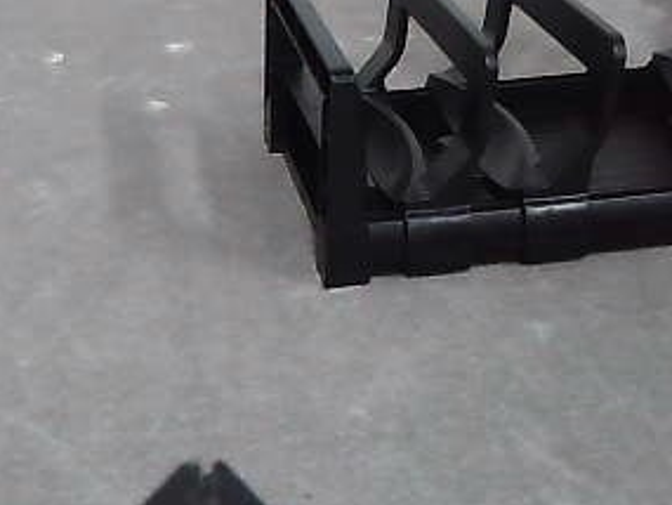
How far off is the point at (364, 197) from whoever took this picture (m)?
0.375 metres
Depth comparison between the point at (446, 272) and the point at (206, 374): which is farther?
the point at (446, 272)
Can you tell me which is farther away, the point at (493, 86) or the point at (498, 449)?
the point at (493, 86)
What's the as-the-crow-flies distance from the point at (446, 272) to the point at (364, 197) (m)?
0.043 metres
Which one's nearer, the point at (661, 366) or the point at (88, 477)?
the point at (88, 477)
